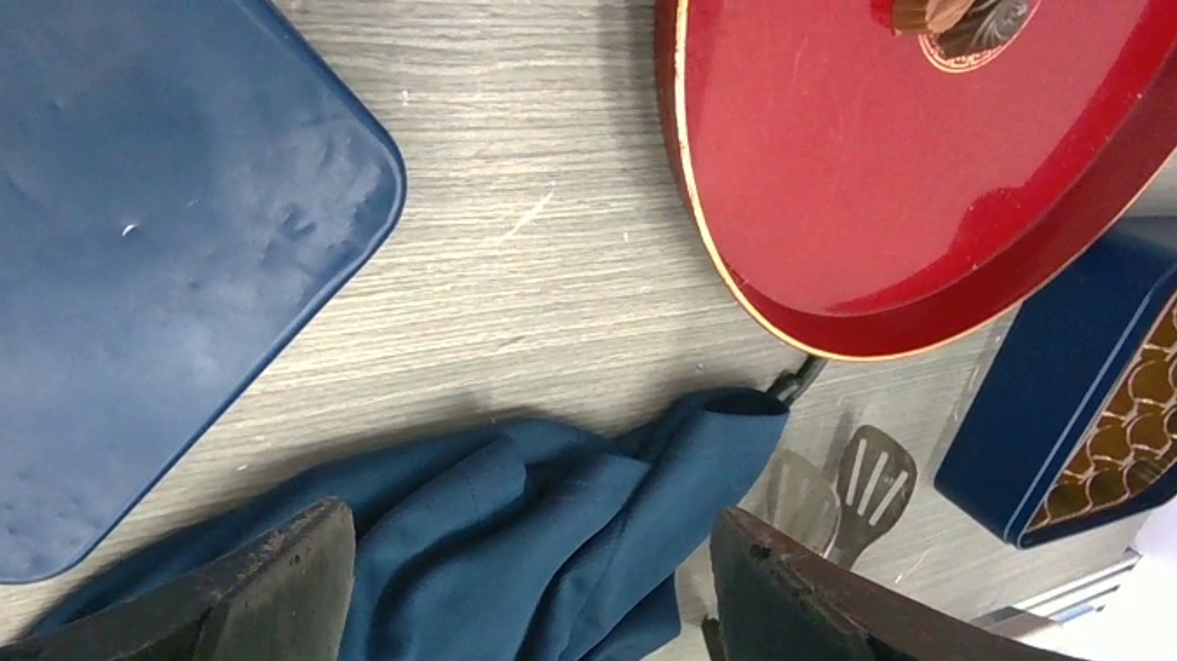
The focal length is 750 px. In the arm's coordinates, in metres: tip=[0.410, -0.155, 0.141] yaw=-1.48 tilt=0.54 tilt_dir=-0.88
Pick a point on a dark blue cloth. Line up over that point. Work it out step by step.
Dark blue cloth: at (533, 521)
Spot straight below the gripper: (365, 291)
Gap right in the picture ≈ 0.044 m
Gap up in the picture ≈ -0.089 m
Picture right, in the arm's axes = (cos(yaw), sin(yaw)) = (cos(-1.48), sin(-1.48)) = (0.091, -0.996)
Picture up, in the arm's axes = (-sin(yaw), cos(yaw)) = (0.996, 0.091)
Move = gap right × picture right + gap up × picture up = 0.044 × (0.091, -0.996) + (-0.089) × (0.996, 0.091) = (-0.085, -0.052) m
New position = tip + move = (0.410, -0.155) + (-0.085, -0.052) = (0.325, -0.207) m
Distance to move = √((-0.085)² + (-0.052)²) = 0.100 m
Lined up to begin with (within 0.02 m)? 0.100 ≥ 0.02, so no
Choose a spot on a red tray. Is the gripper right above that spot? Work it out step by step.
Red tray: at (907, 177)
Spot straight below the gripper: (365, 291)
Gap right in the picture ≈ 0.232 m
Gap up in the picture ≈ 0.010 m
Picture right, in the arm's axes = (cos(yaw), sin(yaw)) = (cos(-1.48), sin(-1.48)) = (0.091, -0.996)
Picture up, in the arm's axes = (-sin(yaw), cos(yaw)) = (0.996, 0.091)
Move = gap right × picture right + gap up × picture up = 0.232 × (0.091, -0.996) + 0.010 × (0.996, 0.091) = (0.031, -0.230) m
New position = tip + move = (0.410, -0.155) + (0.031, -0.230) = (0.441, -0.385) m
Distance to move = √(0.031² + (-0.230)²) = 0.232 m
Lined up (within 0.02 m)? 0.232 ≥ 0.02, so no
